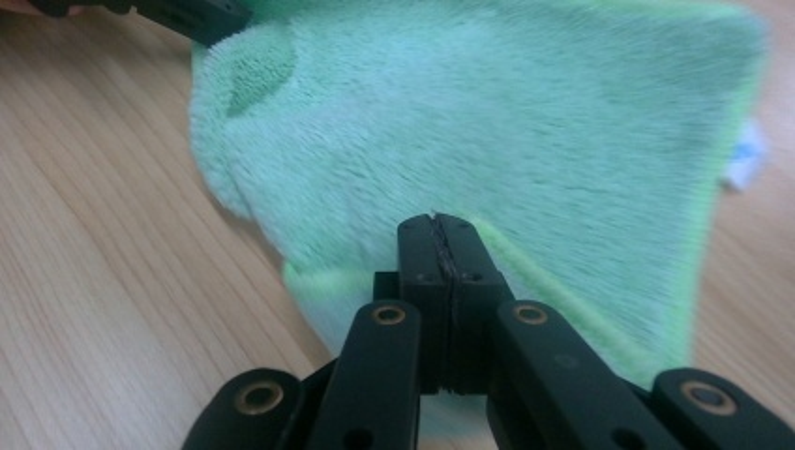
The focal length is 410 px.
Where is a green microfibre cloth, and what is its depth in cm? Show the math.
Position in the image: (537, 117)
Opposite edges: (201, 171), (712, 196)
Apparent span = √((712 − 201)² + (196 − 171)²) = 512 px
Physical span ≈ 19.9 cm
Distance = focal length × physical span / apparent span = 410 × 19.9 / 512 = 15.9 cm
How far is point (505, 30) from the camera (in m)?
0.180
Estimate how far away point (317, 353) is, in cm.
13.1
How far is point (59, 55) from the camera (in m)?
0.194
